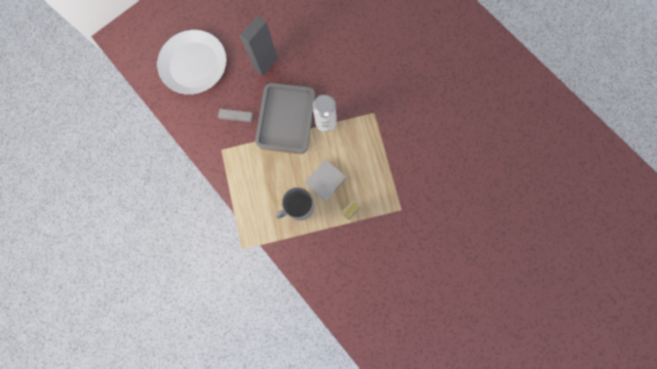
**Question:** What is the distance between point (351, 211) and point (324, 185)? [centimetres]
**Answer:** around 11 cm

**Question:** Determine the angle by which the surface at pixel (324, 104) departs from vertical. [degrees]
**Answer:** around 90 degrees

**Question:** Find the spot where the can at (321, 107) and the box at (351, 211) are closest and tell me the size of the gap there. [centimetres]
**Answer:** around 20 cm

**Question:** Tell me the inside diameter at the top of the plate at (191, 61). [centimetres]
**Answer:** around 18 cm

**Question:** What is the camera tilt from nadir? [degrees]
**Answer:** around 11 degrees

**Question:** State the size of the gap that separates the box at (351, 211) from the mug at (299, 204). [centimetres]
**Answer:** around 7 cm

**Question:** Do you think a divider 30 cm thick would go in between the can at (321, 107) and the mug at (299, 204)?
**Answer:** no

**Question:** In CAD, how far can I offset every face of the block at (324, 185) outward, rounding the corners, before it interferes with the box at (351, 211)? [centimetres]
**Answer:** around 5 cm

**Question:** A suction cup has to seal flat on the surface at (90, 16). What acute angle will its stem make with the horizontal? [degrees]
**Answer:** around 0 degrees

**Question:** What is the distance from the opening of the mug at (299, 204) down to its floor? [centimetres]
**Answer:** around 8 cm

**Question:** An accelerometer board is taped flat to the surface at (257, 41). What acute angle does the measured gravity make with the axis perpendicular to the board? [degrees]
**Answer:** around 89 degrees

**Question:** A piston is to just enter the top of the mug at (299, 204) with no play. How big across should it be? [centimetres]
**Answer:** around 7 cm

